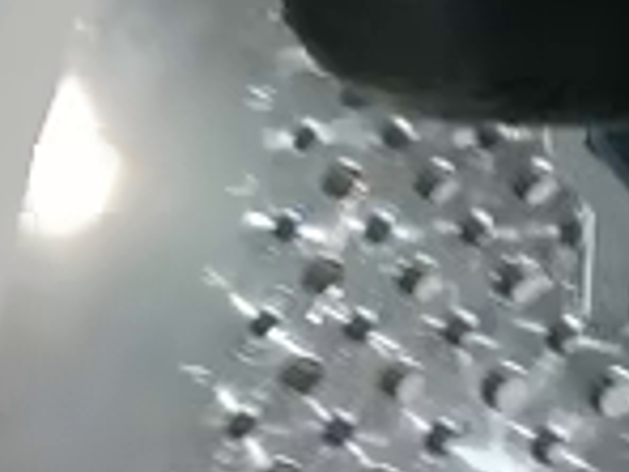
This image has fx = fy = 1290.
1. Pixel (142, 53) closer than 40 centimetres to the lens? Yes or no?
Yes.
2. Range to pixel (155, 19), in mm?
293 millimetres.
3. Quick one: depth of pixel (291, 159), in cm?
26.4 centimetres.
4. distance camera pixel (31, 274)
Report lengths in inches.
11.1 inches.
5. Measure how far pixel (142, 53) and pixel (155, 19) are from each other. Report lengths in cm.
0.9 centimetres.
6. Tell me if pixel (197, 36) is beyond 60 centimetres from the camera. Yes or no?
No.
